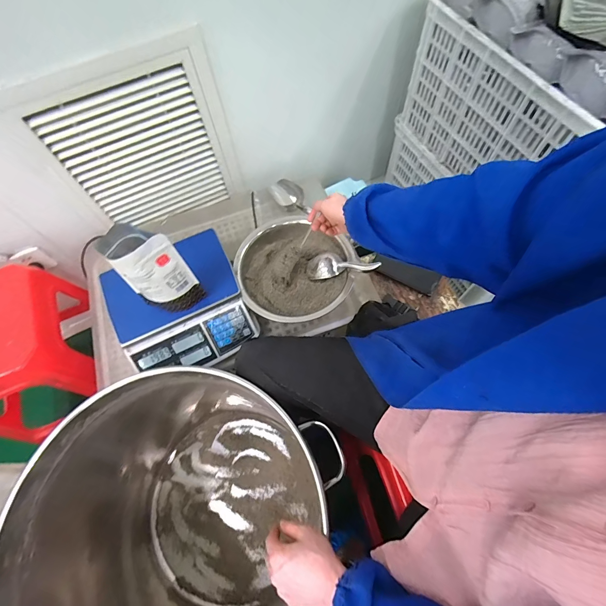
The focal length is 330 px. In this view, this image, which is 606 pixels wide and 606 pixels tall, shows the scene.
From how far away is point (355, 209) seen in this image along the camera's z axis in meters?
0.580

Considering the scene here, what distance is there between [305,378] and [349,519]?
519mm

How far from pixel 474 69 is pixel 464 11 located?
0.410 ft

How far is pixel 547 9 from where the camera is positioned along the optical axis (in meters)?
0.719

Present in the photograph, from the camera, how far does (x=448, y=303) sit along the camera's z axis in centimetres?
81.0

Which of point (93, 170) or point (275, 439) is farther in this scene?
point (275, 439)

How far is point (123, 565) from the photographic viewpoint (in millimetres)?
861

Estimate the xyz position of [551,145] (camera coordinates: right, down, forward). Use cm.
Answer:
(51.8, -32.7, 69.2)

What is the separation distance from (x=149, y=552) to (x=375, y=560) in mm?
762

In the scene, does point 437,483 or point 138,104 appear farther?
point 138,104

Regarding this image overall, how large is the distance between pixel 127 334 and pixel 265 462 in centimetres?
58.1

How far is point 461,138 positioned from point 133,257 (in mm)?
872

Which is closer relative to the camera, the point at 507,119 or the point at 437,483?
the point at 437,483

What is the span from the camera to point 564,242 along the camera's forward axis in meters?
0.251

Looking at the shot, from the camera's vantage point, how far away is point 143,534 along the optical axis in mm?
920

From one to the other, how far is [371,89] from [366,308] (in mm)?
781

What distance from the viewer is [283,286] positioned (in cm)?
76.4

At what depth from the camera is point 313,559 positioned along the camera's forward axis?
0.448 m

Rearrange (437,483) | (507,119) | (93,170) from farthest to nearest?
1. (93,170)
2. (507,119)
3. (437,483)

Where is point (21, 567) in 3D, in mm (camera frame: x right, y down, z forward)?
(-472, 444, 558)

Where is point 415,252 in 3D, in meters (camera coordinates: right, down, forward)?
(0.176, -0.080, 0.521)

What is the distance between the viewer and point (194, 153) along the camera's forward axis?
92.3 centimetres

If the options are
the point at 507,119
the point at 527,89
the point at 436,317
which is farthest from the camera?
the point at 507,119
